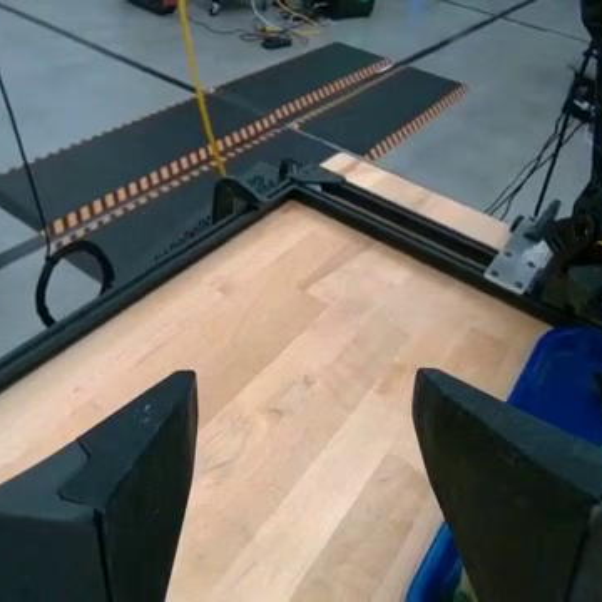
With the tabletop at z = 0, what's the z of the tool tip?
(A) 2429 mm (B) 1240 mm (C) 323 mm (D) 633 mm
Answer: (C) 323 mm
